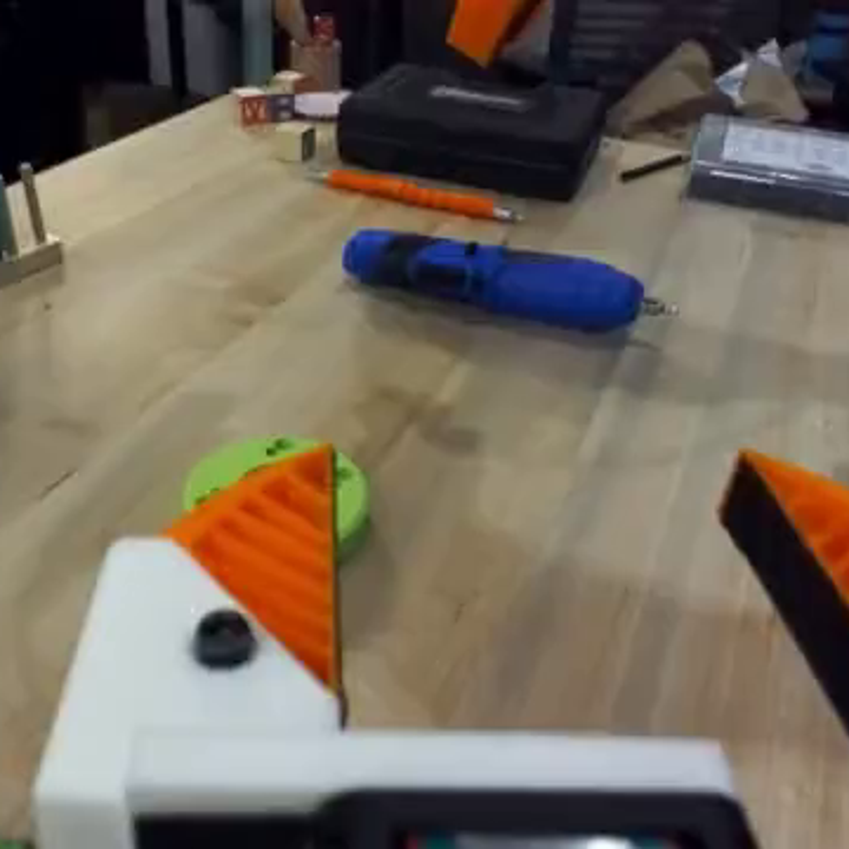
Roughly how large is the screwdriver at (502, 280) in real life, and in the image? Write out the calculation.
Actual size ≈ 20.8 cm
Endpoints: (344, 254), (641, 304)
Apparent size = √((641 − 344)² + (304 − 254)²) = 301 px
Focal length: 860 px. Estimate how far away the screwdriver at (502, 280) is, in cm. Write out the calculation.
Distance = focal length × actual size ÷ apparent size = 860 × 20.8 ÷ 301 = 59.4 cm
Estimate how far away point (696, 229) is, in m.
0.731
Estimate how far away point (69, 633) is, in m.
0.365
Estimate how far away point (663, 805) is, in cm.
10.4
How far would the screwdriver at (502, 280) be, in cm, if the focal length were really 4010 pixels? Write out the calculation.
Distance = focal length × actual size ÷ apparent size = 4010 × 20.8 ÷ 301 = 277.1 cm
